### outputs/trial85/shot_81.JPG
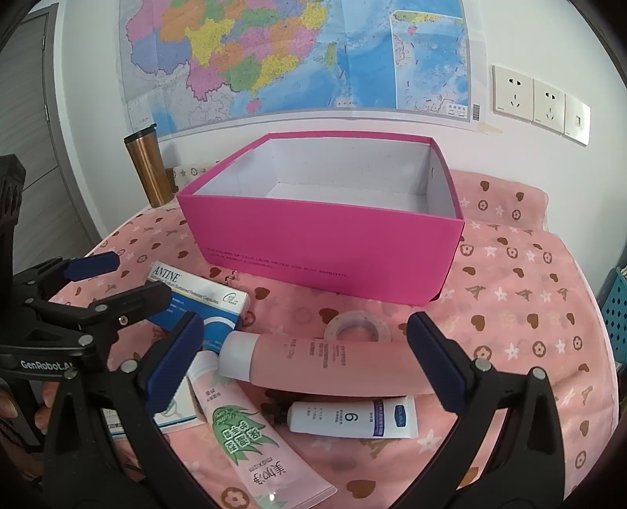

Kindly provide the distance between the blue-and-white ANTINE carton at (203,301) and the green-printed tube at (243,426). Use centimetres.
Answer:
11.4 cm.
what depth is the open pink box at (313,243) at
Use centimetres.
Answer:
21.1 cm.
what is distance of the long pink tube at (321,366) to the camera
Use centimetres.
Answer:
13.9 cm.
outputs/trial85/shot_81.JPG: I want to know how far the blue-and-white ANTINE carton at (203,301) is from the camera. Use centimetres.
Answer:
19.8 cm.
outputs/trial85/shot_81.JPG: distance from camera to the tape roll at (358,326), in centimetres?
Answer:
20.9 cm.
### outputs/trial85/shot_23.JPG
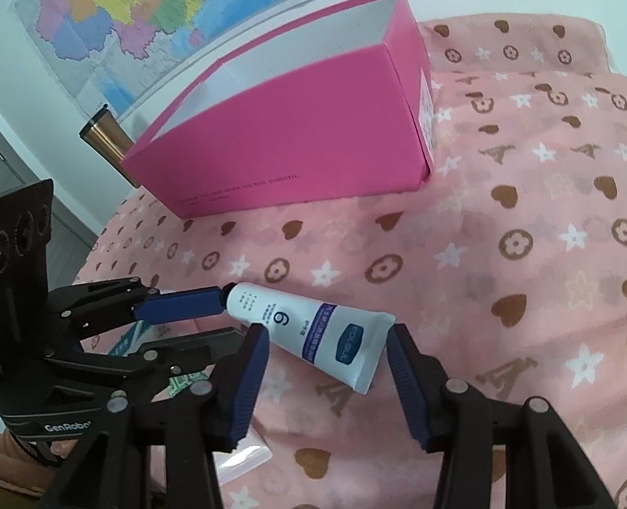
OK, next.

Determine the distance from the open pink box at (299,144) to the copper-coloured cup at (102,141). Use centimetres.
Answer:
51.5 cm.
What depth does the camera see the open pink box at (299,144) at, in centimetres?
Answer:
18.2 cm.
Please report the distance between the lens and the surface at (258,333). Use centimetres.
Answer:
10.7 cm.
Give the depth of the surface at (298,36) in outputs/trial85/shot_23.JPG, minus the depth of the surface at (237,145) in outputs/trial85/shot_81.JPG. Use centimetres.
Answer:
-18.0 cm.
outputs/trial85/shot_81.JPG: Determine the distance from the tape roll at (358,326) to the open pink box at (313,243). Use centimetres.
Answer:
8.8 cm.
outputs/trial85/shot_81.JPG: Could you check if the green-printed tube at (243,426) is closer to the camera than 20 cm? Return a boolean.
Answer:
True
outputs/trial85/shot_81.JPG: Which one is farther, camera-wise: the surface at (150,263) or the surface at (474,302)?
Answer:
The surface at (150,263).
